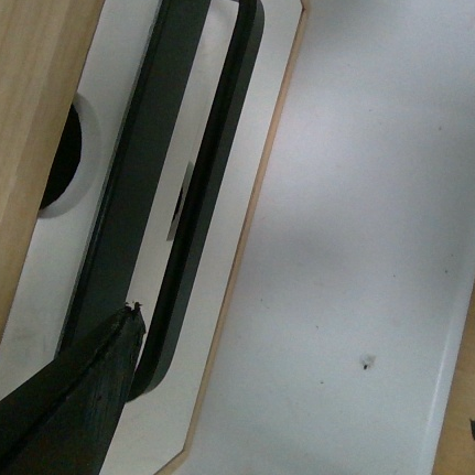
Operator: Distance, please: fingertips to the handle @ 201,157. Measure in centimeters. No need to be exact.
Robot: 9
